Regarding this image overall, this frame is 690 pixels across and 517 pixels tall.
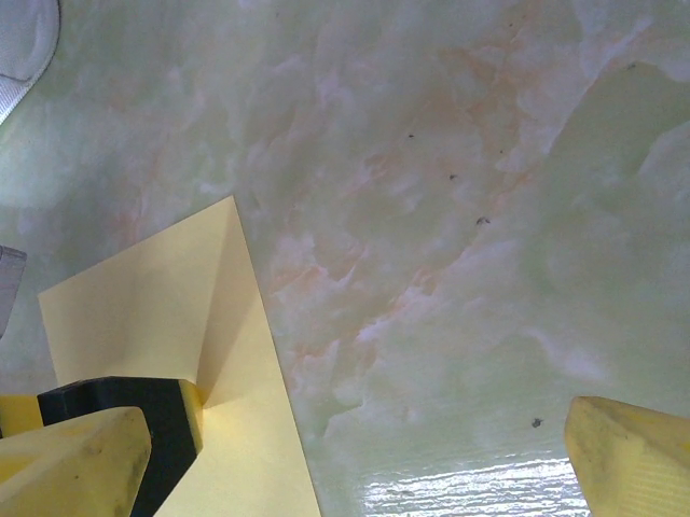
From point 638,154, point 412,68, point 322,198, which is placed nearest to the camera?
point 638,154

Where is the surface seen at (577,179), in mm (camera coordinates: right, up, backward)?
(73, 26, -133)

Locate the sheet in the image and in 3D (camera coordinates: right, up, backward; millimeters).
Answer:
(243, 355), at (-51, -47, -205)

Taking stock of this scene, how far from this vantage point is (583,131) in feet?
0.43

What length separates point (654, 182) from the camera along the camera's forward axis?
124 millimetres

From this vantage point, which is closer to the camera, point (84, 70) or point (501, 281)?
point (501, 281)

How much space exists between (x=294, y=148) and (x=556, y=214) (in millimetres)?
108

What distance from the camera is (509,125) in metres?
0.14

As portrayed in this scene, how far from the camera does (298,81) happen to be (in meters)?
0.18

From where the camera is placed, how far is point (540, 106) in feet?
0.45

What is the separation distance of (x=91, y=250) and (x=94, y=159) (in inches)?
2.19

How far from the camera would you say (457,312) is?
0.505 feet

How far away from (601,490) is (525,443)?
0.220ft

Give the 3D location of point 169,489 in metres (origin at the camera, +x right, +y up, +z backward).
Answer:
(-0.073, -0.094, -0.170)

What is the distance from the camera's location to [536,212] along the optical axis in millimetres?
139

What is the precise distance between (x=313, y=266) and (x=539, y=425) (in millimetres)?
105

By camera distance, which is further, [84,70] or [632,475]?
[84,70]

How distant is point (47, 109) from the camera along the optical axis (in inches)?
10.72
